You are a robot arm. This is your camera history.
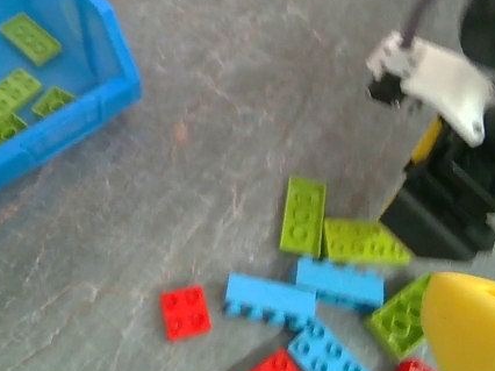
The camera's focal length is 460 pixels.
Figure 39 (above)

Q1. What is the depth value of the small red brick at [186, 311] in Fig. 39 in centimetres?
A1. 32.8

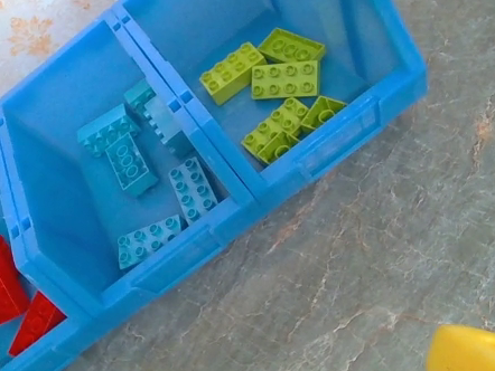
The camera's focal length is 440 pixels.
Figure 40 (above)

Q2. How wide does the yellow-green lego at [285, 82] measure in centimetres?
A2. 3.3

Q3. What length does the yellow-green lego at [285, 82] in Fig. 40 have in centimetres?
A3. 6.3

